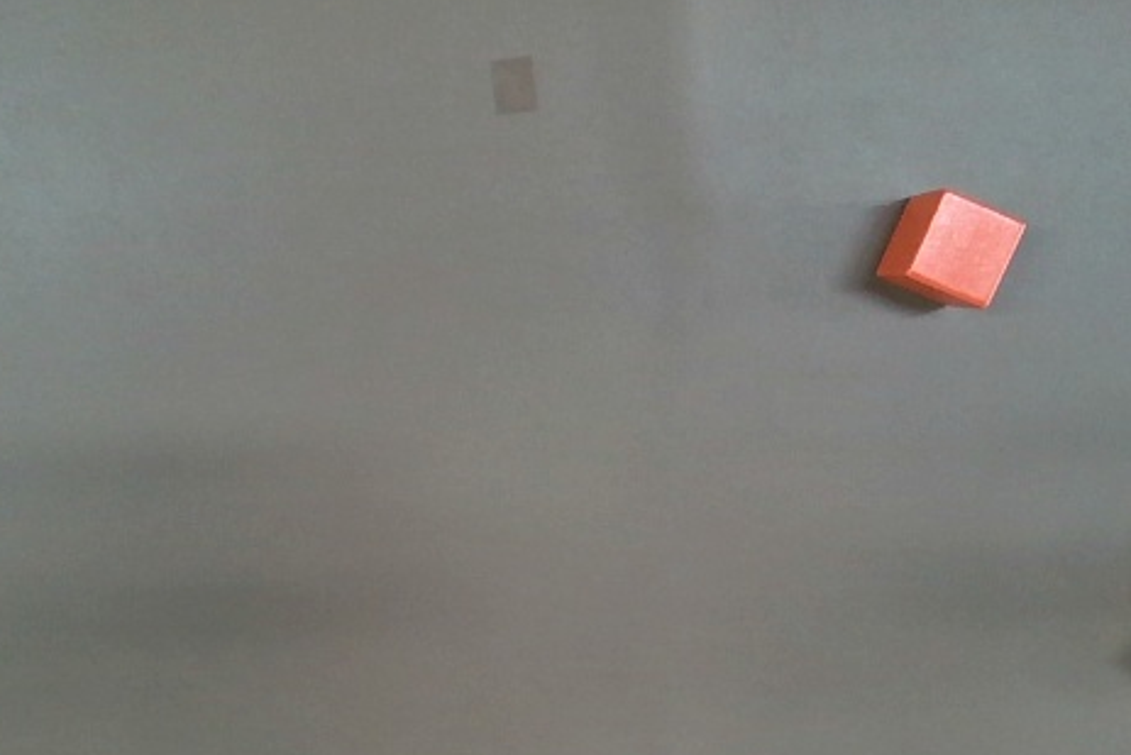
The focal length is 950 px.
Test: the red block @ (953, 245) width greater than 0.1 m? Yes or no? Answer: No
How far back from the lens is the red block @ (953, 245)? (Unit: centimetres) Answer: Approx. 49.5 cm
